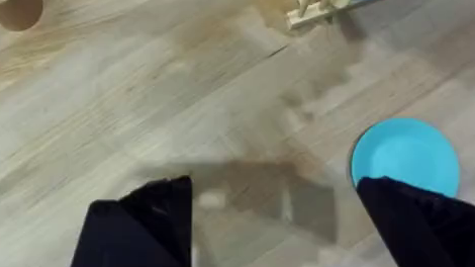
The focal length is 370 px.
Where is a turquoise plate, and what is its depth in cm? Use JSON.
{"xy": [404, 155], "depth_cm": 40.6}
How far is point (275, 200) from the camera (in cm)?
40.7
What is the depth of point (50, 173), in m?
0.418
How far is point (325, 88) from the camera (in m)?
0.421
